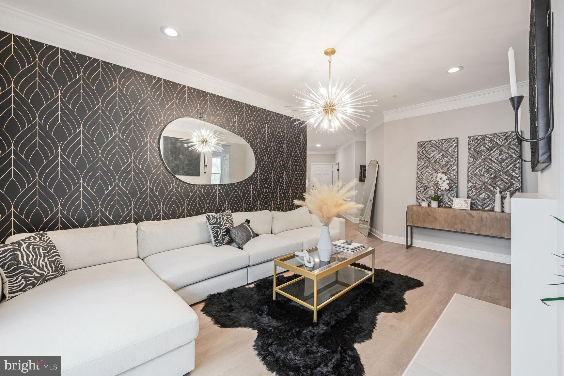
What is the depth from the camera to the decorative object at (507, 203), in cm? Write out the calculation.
Edges: (507, 191), (507, 212)
Actual size parallel to the image plane ≈ 31.6 cm
Size in pixels = 212 - 191 = 21 px
Focal length ≈ 220 px
Distance from the camera = focal length × actual size / size in pixels = 220 × 31.6 / 21 = 331.0 cm
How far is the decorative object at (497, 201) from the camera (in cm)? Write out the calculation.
Edges: (498, 187), (498, 212)
Actual size parallel to the image plane ≈ 36.9 cm
Size in pixels = 212 - 187 = 25 px
Distance from the camera = focal length × actual size / size in pixels = 220 × 36.9 / 25 = 324.7 cm
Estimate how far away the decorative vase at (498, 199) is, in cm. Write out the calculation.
Edges: (498, 187), (497, 212)
Actual size parallel to the image plane ≈ 37.2 cm
Size in pixels = √((498 - 497)² + (212 - 187)²) = 25 px
Distance from the camera = focal length × actual size / size in pixels = 220 × 37.2 / 25 = 327.4 cm
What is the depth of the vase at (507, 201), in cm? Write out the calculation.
Edges: (507, 191), (507, 212)
Actual size parallel to the image plane ≈ 31.7 cm
Size in pixels = 212 - 191 = 21 px
Distance from the camera = focal length × actual size / size in pixels = 220 × 31.7 / 21 = 332.1 cm
